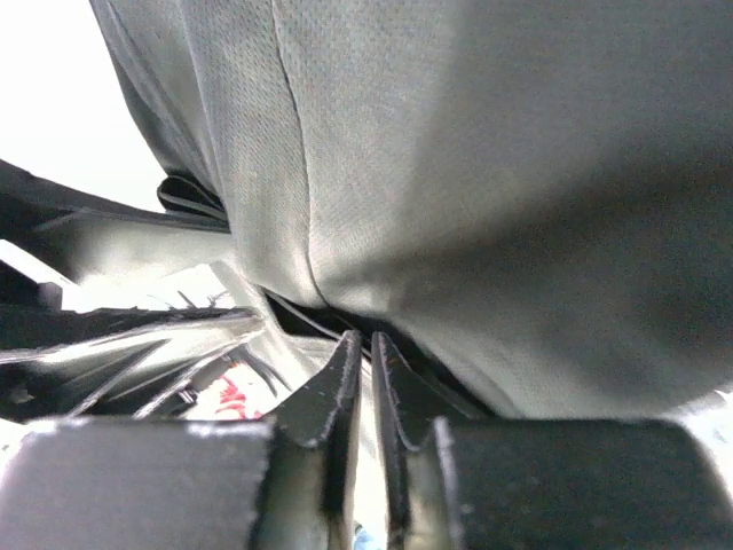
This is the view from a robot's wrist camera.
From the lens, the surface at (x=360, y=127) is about 9.9 centimetres away.
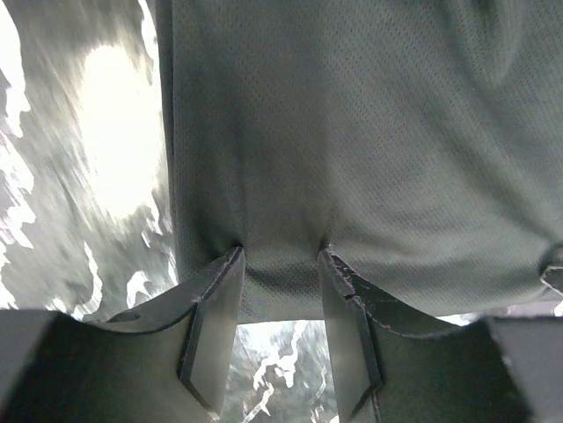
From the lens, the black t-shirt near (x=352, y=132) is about 13.1 centimetres away.
